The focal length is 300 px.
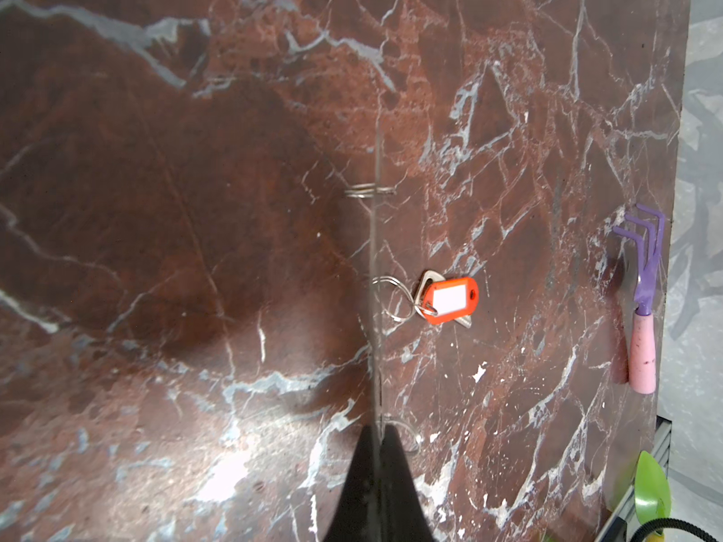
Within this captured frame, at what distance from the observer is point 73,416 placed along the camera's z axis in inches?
3.99

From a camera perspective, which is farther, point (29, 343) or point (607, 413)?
point (607, 413)

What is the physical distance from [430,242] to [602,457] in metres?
0.377

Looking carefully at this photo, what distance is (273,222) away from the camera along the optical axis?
0.409 ft

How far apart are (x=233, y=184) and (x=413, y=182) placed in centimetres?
8.7

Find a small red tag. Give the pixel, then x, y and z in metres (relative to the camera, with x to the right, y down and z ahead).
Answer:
[449, 301], at (0.052, 0.016, 0.174)

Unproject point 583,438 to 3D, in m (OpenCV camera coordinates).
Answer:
(0.237, 0.167, 0.310)

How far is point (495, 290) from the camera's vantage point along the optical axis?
20.3 cm

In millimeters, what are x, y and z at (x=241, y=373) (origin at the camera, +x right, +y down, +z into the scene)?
(-47, 38, 126)

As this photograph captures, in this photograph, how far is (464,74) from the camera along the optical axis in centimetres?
16.7

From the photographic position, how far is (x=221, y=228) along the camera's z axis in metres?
0.116

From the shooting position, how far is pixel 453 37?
0.525 feet

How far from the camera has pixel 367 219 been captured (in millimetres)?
146

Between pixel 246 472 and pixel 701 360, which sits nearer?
pixel 246 472

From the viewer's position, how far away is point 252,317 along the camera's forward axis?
0.125m

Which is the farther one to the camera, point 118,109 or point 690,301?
point 690,301

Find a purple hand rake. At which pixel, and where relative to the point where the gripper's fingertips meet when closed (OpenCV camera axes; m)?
(642, 301), offset (0.292, -0.021, 0.209)

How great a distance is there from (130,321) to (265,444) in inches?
2.77

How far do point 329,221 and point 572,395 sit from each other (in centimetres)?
29.8
